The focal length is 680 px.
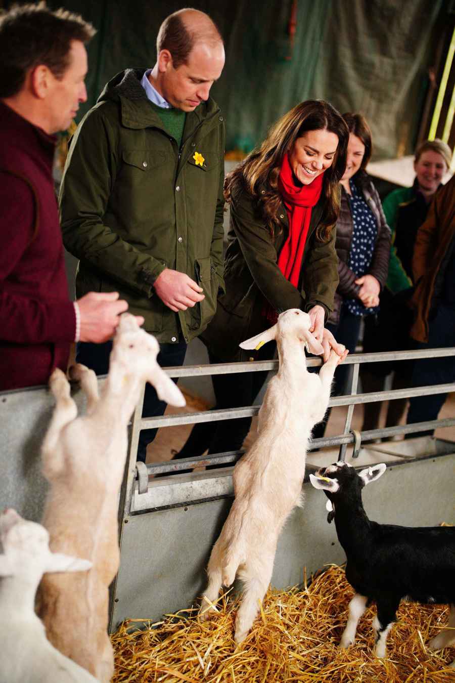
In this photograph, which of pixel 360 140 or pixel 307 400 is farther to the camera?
pixel 360 140

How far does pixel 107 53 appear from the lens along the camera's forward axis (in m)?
4.28

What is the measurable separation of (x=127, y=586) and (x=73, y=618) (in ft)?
1.80

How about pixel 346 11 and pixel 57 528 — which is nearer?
pixel 57 528

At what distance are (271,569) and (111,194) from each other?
1.23 meters

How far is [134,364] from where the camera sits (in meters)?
1.49

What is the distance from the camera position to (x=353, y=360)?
2.30 metres

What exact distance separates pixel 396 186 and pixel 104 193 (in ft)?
13.9

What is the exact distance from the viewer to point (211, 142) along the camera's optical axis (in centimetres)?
219

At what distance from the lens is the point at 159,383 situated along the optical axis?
4.94 ft

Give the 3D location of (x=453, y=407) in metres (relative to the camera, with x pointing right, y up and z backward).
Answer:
(1.85, -0.54, -5.53)

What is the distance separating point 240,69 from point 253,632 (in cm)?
389

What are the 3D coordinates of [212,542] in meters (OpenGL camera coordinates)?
(-0.05, -0.65, -2.19)

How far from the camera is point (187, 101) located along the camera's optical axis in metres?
1.98

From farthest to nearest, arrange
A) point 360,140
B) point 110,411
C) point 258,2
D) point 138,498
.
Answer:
point 258,2
point 360,140
point 138,498
point 110,411

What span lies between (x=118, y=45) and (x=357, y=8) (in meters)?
1.90

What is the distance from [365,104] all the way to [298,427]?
404cm

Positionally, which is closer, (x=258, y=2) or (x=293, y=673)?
(x=293, y=673)

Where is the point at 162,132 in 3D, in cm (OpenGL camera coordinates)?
(-20, 63, -203)

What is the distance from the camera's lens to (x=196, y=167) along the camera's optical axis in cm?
213

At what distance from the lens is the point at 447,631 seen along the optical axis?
2316mm

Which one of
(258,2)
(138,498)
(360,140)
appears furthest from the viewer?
(258,2)

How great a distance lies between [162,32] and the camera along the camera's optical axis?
76.4 inches
